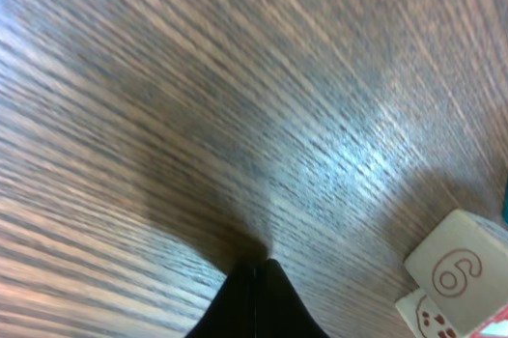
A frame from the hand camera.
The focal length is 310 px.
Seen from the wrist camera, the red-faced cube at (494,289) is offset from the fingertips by 0.071 metres to the right.
